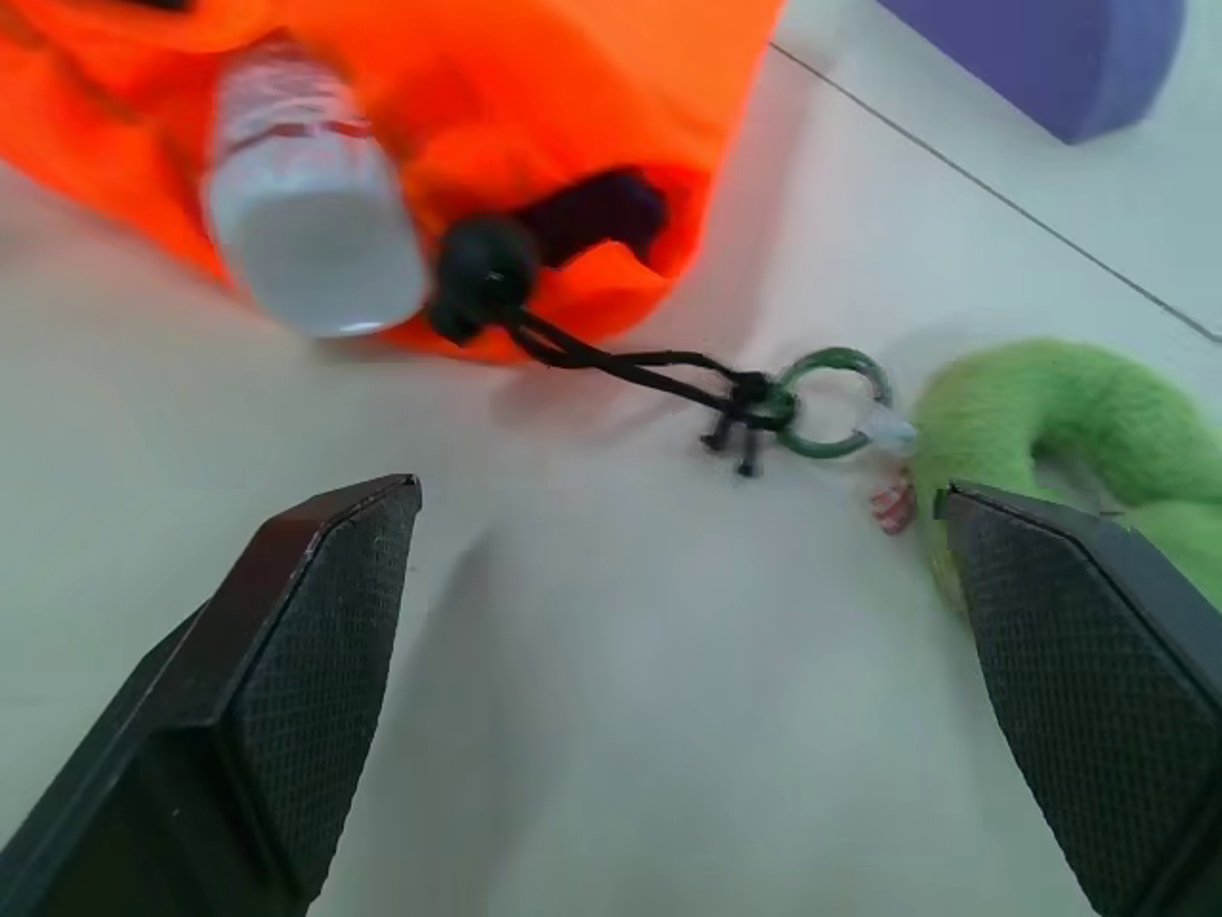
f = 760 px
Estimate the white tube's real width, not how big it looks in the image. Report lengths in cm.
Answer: About 2.9 cm.
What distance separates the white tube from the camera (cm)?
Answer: About 11.3 cm.
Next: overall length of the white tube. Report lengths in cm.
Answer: About 4.8 cm.
